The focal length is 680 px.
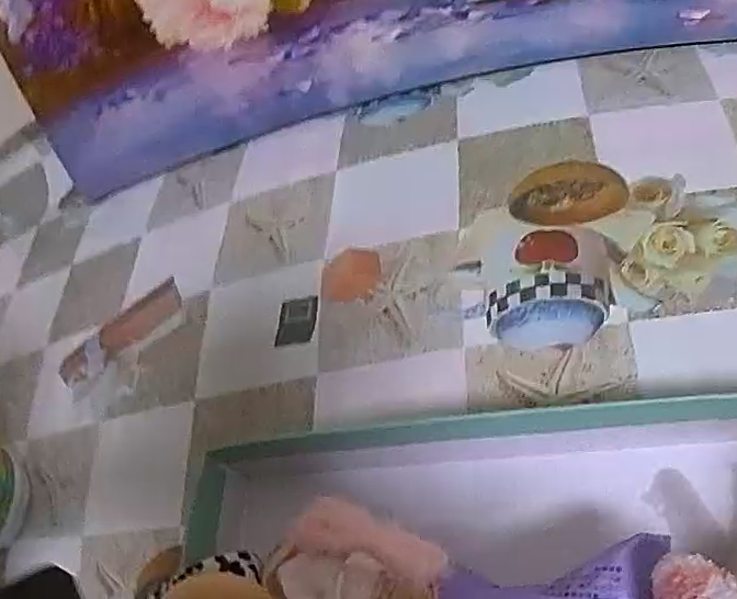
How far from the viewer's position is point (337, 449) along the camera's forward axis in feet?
0.796

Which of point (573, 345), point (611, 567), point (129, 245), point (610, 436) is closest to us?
point (611, 567)

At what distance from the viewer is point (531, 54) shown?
1.144 ft

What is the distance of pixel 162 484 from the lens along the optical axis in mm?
295

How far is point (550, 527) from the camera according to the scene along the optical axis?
21.2 cm

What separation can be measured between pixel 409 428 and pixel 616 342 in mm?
87

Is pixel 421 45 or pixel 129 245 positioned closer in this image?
pixel 421 45

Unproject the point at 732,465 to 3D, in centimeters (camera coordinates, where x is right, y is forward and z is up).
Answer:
(12.2, 19.8, -5.3)

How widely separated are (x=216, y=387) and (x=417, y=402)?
0.337 ft

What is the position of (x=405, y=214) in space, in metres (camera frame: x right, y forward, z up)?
(0.017, 0.322, 0.041)

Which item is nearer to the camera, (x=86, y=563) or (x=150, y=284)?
(x=86, y=563)

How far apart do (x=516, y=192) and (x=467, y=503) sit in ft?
0.481

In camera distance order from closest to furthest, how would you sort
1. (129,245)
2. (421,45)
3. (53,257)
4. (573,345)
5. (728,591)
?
(728,591), (573,345), (421,45), (129,245), (53,257)

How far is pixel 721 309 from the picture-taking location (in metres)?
0.234

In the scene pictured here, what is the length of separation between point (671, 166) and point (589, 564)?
191mm

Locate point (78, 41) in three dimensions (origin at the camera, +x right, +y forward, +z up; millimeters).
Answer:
(-187, 379, 170)

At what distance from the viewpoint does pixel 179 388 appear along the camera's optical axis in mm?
321

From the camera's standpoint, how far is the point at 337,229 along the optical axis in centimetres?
33.4

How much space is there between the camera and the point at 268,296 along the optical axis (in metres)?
0.329

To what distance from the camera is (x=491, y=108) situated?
1.128ft

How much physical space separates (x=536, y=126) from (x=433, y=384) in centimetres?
14.6

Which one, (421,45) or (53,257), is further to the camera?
(53,257)

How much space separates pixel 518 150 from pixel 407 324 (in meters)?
0.105
